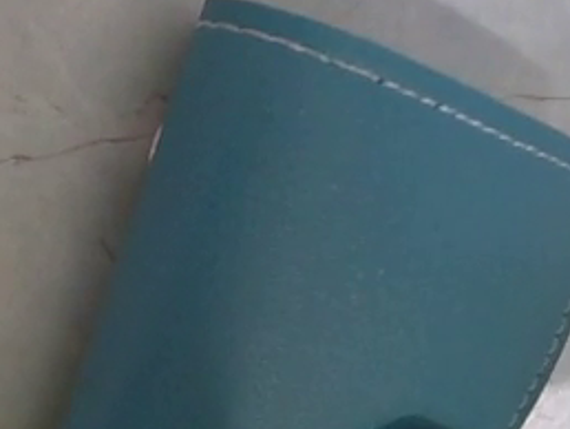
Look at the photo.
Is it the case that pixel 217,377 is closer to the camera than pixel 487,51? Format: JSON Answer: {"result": true}
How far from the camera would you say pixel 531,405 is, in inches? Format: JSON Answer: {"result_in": 5.1}
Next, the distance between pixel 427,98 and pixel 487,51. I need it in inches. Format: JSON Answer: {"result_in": 1.4}
